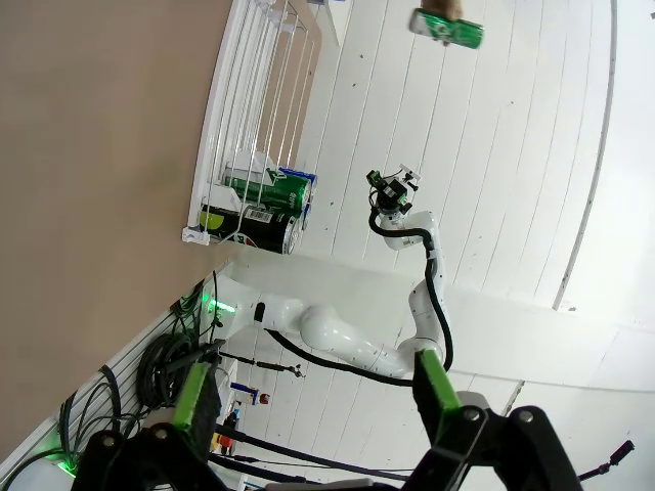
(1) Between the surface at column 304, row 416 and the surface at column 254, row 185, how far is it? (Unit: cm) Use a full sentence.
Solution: The direct distance between the surface at column 254, row 185 and the surface at column 304, row 416 works out to 236.9 centimetres.
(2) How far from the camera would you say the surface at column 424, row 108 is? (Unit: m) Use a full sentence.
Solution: The estimated depth of the surface at column 424, row 108 from the camera is 1.960 metres.
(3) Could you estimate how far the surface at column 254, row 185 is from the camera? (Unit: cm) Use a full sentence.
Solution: The surface at column 254, row 185 has a depth from the camera of 54.7 centimetres.
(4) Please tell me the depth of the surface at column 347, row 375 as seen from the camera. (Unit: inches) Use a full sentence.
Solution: Along the camera's viewing axis, the surface at column 347, row 375 is 94.3 inches out.
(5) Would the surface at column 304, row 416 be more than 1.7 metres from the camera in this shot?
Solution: yes
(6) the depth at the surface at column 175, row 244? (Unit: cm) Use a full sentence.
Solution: From the lens, the surface at column 175, row 244 is about 47.3 centimetres away.
